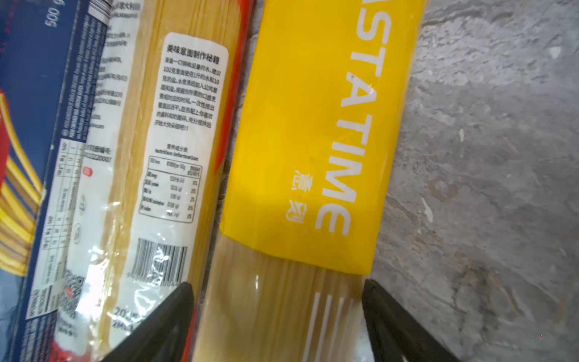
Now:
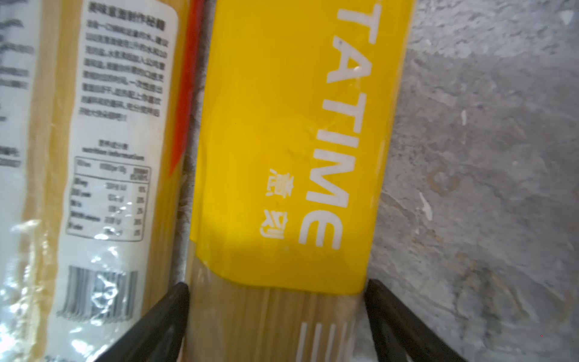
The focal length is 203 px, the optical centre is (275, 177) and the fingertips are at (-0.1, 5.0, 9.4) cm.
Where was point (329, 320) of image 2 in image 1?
[338, 293]
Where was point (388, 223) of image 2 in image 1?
[393, 222]
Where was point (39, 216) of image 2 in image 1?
[120, 199]
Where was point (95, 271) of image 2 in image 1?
[157, 243]
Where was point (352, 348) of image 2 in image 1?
[358, 322]
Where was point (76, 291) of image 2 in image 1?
[142, 258]
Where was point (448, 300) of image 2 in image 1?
[448, 294]
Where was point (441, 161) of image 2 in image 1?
[441, 172]
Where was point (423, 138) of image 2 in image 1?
[425, 152]
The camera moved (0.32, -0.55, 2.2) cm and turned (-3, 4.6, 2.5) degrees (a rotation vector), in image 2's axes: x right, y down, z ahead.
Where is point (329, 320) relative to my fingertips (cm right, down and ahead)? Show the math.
In image 1: (338, 293)
Lens distortion: small
With the camera's turn undone = (338, 293) rotated by (3, -4.6, -2.5) degrees = (324, 275)
Disparity in y = 275 − 320 = -45 px
Pixels from centre = 275 − 177 = 98 px
Depth = (focal length × move down − pixels from centre × move ahead) / disparity = (203 × (-0.55) − 98 × 2.2) / (-45) = (-111.65 − 215.6) / (-45) = -327.25 / (-45) = 7.3 cm
Right of the camera ≈ 2.0 cm
Down from the camera ≈ 4.8 cm
From the fingertips = (right, down, depth) − fingertips = (2.0, 4.8, 7.3) − (-0.1, 5.0, 9.4) = (2.1, -0.2, -2.1) cm
Between the fingers? maybe
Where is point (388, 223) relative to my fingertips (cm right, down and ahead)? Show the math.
In image 1: (393, 222)
Lens distortion: small
With the camera's turn undone = (393, 222) rotated by (3, -4.6, -2.5) degrees = (373, 205)
Disparity in y = 205 − 223 = -18 px
Pixels from centre = 205 − 177 = 28 px
Depth = (focal length × move down − pixels from centre × move ahead) / disparity = (203 × (-0.55) − 28 × 2.2) / (-18) = (-111.65 − 61.6) / (-18) = -173.25 / (-18) = 9.6 cm
Right of the camera = (x − centre x) × depth / focal length = (388 − 275) × 9.6 / 203 = 5.3 cm
Down from the camera = (y − centre y) × depth / focal length = (223 − 177) × 9.6 / 203 = 2.2 cm
From the fingertips = (right, down, depth) − fingertips = (5.3, 2.2, 9.6) − (-0.1, 5.0, 9.4) = (5.4, -2.8, 0.2) cm
Between the fingers? no
